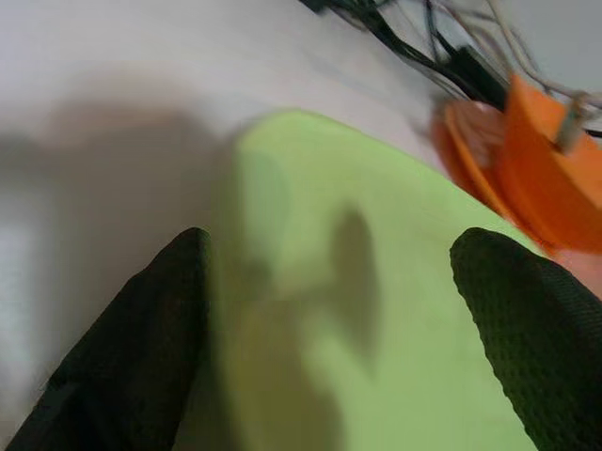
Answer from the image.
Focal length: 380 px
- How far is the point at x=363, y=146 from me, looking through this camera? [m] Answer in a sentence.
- The point at x=363, y=146 lies at roughly 0.183 m from the camera.
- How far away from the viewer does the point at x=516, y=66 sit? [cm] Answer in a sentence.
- The point at x=516, y=66 is at a depth of 44.3 cm.
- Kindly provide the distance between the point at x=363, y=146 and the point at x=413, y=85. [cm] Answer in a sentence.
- From the point at x=363, y=146 to the point at x=413, y=85 it is 19.4 cm.
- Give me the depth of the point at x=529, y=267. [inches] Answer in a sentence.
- Relative to the camera, the point at x=529, y=267 sits at a depth of 3.0 in.
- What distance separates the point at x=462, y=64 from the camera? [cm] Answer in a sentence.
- The point at x=462, y=64 has a depth from the camera of 41.9 cm.
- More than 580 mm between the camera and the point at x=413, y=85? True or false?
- False.
